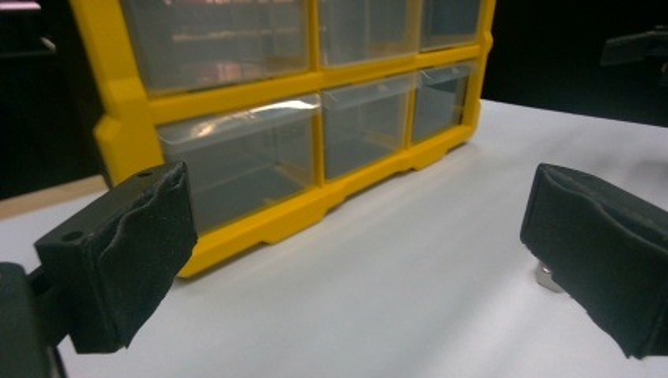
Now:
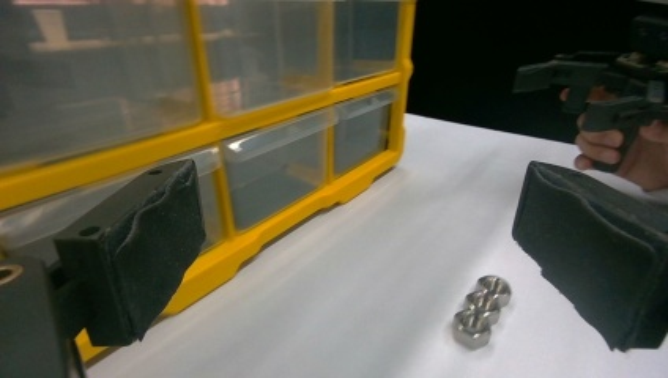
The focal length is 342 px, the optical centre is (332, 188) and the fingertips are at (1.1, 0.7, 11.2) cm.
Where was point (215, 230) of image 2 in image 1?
[306, 176]
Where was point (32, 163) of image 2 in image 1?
[183, 88]
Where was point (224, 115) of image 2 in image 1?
[327, 66]
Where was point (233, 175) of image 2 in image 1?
[328, 123]
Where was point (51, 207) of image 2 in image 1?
[194, 127]
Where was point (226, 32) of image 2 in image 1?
out of view
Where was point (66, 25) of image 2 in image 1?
out of view
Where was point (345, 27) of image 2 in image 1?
[428, 6]
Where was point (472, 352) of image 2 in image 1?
[556, 294]
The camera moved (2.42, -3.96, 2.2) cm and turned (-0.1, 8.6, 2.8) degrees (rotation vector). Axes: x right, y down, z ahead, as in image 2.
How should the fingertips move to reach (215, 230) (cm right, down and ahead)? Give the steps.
In image 1: (306, 176)
Lens distortion: small
Corrected for the turn = (306, 176) rotated by (0.1, -8.6, -2.8) degrees = (253, 178)
Disparity in y = 178 − 230 = -52 px
Pixels from centre = 178 − 188 = -10 px
Depth = (focal length × move down − pixels from centre × move ahead) ÷ disparity = (342 × (-3.96) − (-10) × 2.2) ÷ (-52) = (-1354.32 − (-22)) ÷ (-52) = -1332.32 ÷ (-52) = 25.6 cm
Right of the camera = (x − centre x) × depth ÷ focal length = (215 − 332) × 25.6 ÷ 342 = -8.8 cm
Down from the camera = (y − centre y) × depth ÷ focal length = (230 − 188) × 25.6 ÷ 342 = 3.1 cm
From the fingertips = (right, down, depth) − fingertips = (-8.8, 3.1, 25.6) − (1.1, 0.7, 11.2) = (-9.9, 2.4, 14.4) cm
If I closed now, would that point be between the fingertips? no
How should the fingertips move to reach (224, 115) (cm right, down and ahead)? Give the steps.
In image 1: (327, 66)
Lens distortion: small
Corrected for the turn = (327, 66) rotated by (0.1, -8.6, -2.8) degrees = (269, 65)
Disparity in y = 65 − 115 = -50 px
Pixels from centre = 65 − 188 = -123 px
Depth = (focal length × move down − pixels from centre × move ahead) ÷ disparity = (342 × (-3.96) − (-123) × 2.2) ÷ (-50) = (-1354.32 − (-270.6)) ÷ (-50) = -1083.72 ÷ (-50) = 21.7 cm
Right of the camera = (x − centre x) × depth ÷ focal length = (224 − 332) × 21.7 ÷ 342 = -6.9 cm
Down from the camera = (y − centre y) × depth ÷ focal length = (115 − 188) × 21.7 ÷ 342 = -4.6 cm
From the fingertips = (right, down, depth) − fingertips = (-6.9, -4.6, 21.7) − (1.1, 0.7, 11.2) = (-8.0, -5.3, 10.5) cm
If I closed now, would that point be between the fingertips? no
